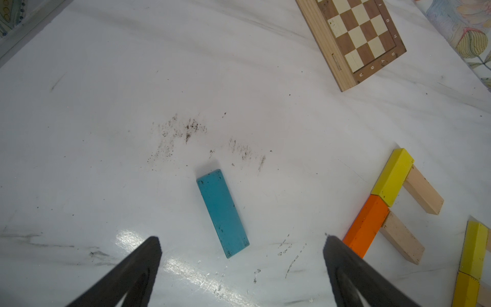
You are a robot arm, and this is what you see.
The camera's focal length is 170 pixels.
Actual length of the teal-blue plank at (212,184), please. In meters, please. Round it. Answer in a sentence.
The estimated length of the teal-blue plank at (212,184) is 0.09 m.
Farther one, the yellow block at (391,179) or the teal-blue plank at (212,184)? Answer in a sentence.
Of the yellow block at (391,179) and the teal-blue plank at (212,184), the camera is farther from the yellow block.
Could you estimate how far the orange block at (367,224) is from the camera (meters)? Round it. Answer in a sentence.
The camera sees the orange block at (367,224) at a depth of 0.24 m.
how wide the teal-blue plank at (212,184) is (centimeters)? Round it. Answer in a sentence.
The span of the teal-blue plank at (212,184) from edge to edge is 3 cm.
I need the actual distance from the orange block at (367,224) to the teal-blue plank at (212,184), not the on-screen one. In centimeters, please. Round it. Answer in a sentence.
The teal-blue plank at (212,184) lies at a distance from the orange block at (367,224) of about 23 cm.
